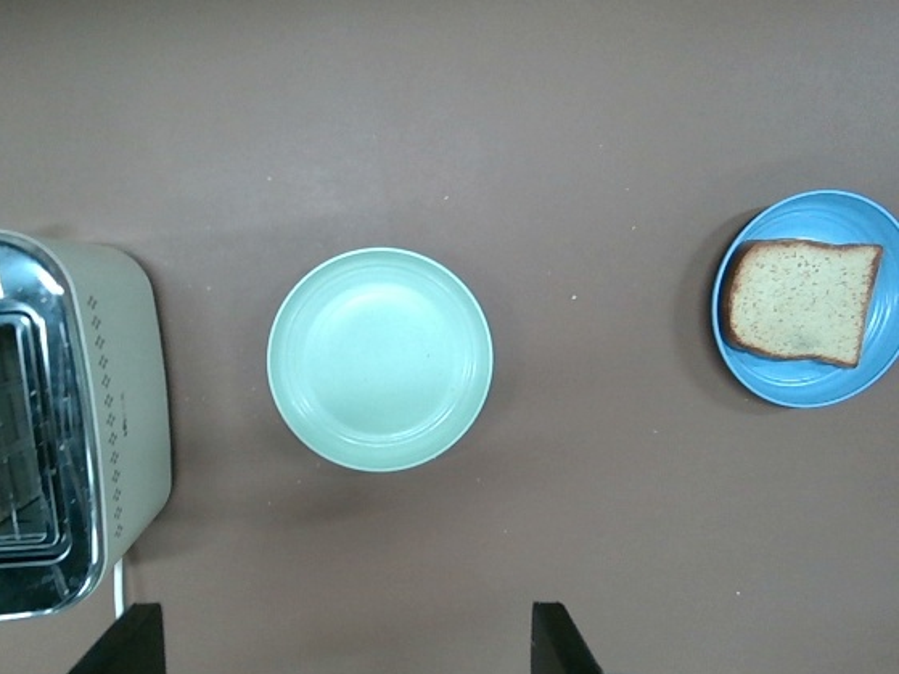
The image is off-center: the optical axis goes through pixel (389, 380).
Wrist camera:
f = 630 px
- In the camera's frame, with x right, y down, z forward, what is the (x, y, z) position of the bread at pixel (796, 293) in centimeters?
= (37.1, -7.9, 56.3)
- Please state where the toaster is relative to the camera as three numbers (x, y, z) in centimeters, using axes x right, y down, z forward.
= (-21.3, -3.1, 37.7)
